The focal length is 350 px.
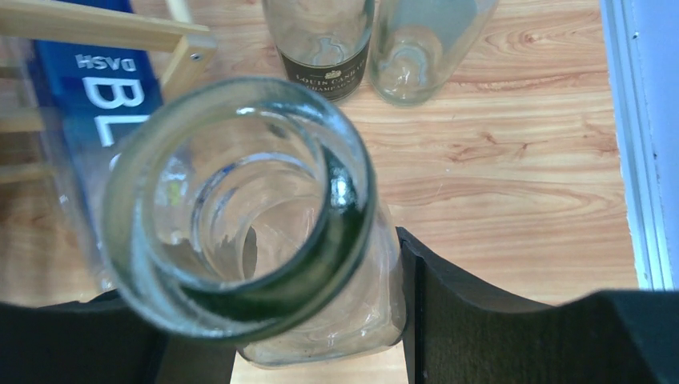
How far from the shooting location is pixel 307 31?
0.230 meters

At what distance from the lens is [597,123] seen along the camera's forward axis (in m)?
0.370

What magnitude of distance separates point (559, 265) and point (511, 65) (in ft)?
0.725

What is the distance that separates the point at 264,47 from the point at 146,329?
369 mm

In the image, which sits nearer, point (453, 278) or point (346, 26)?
point (453, 278)

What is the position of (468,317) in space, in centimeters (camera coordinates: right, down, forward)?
(2.4, 2.3, 6.2)

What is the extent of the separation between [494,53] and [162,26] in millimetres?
336

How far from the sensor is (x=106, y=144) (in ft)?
0.647

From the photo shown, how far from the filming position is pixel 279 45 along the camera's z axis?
0.260m

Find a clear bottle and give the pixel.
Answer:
(352,208)

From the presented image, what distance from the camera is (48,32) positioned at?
0.166m

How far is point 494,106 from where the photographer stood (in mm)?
373

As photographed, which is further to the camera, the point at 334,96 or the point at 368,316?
the point at 334,96

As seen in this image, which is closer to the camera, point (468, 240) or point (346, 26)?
point (346, 26)

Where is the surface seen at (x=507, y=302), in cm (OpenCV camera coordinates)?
(3.4, 2.3, 6.9)

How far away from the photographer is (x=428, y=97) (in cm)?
34.2

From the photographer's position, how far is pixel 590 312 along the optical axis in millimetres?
37

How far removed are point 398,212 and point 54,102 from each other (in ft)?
0.955
